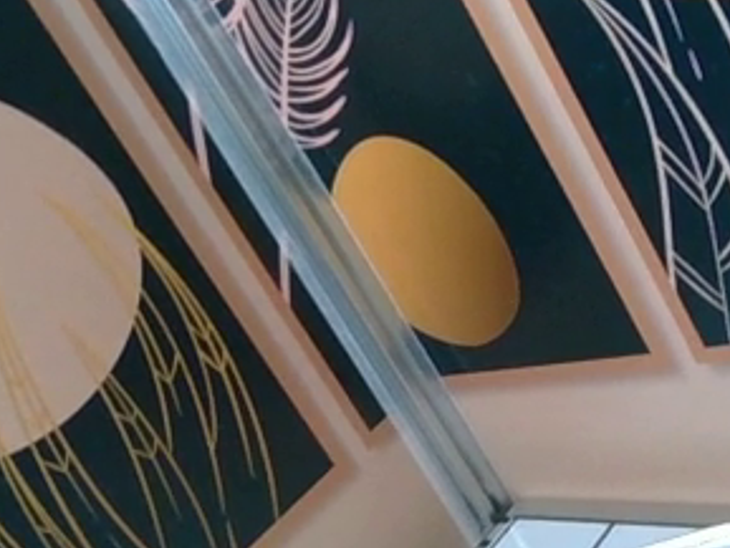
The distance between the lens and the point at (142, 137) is 74.6 centimeters.
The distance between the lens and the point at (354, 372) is 82.4 centimeters.
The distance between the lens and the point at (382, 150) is 72.2 centimeters.
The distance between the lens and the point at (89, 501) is 67.9 centimeters.
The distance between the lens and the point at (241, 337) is 76.8 centimeters.
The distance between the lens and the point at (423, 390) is 83.0 centimeters.
